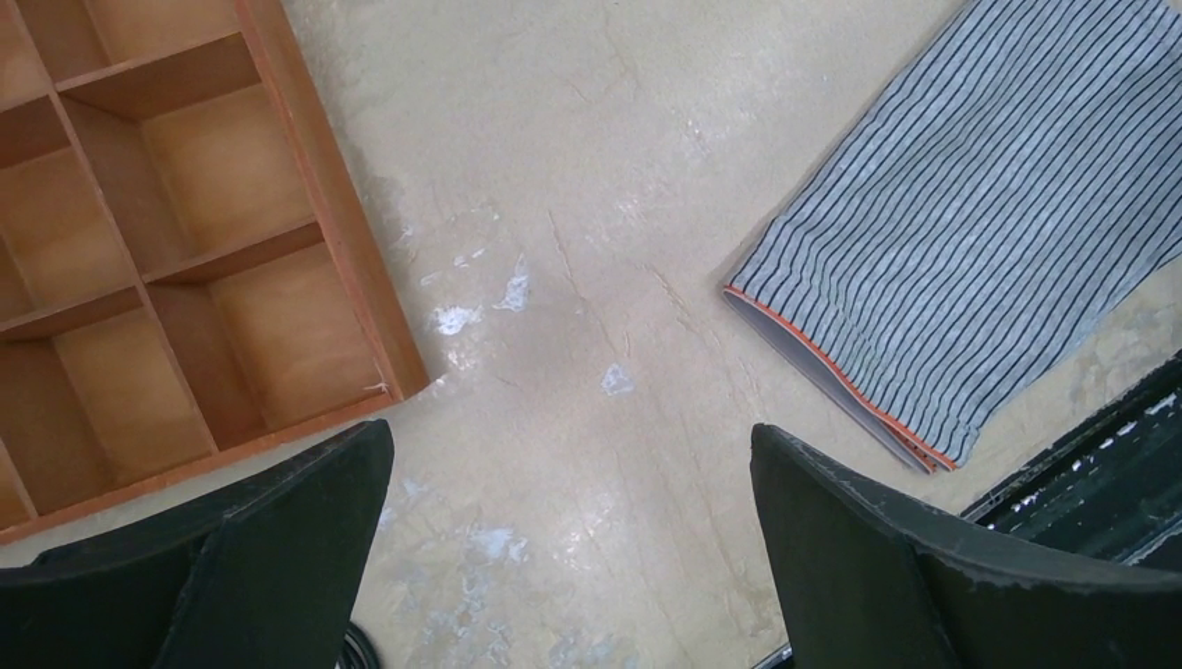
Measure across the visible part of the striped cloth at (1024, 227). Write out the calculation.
Actual span ≈ 17.5 cm
Edge pixels: (885, 91), (1109, 310)
Apparent span = √((1109 − 885)² + (310 − 91)²) = 313 px
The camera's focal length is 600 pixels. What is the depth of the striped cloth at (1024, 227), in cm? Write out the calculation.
Distance = focal length × actual span / apparent span = 600 × 17.5 / 313 = 33.5 cm
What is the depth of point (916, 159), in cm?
31.5
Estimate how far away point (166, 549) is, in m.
0.073
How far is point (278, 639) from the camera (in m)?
0.096
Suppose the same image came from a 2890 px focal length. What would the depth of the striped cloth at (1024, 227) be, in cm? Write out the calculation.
Distance = focal length × actual span / apparent span = 2890 × 17.5 / 313 = 161.6 cm
